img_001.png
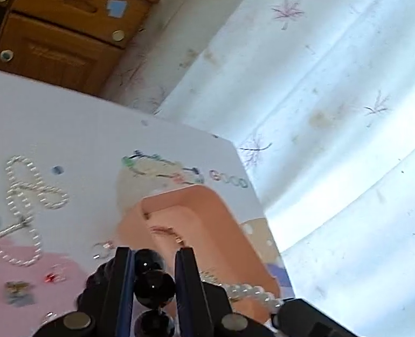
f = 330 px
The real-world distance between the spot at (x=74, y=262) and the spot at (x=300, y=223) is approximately 337 mm.
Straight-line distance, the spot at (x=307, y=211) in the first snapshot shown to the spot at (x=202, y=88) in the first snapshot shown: 286 mm.
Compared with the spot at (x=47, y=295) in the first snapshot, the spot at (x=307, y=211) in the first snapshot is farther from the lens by 248 mm.
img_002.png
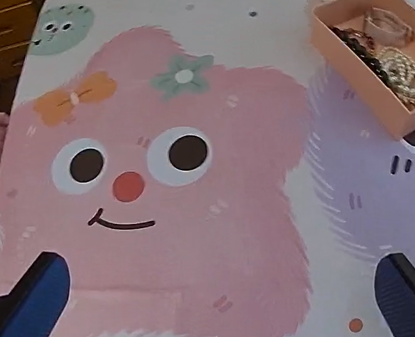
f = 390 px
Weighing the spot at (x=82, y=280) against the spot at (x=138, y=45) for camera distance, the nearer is the spot at (x=82, y=280).
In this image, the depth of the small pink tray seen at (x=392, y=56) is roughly 394 mm.
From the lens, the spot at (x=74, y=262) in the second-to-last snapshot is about 274 mm away.
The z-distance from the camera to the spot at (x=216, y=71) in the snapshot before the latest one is 575 mm.
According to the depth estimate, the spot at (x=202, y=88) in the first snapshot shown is 597 mm from the camera.
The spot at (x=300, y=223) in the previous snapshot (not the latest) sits 485 mm from the camera.
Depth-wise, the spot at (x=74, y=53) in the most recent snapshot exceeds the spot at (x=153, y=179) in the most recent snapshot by 107 mm.
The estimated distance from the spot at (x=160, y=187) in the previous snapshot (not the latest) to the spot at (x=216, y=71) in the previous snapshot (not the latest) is 265 mm.
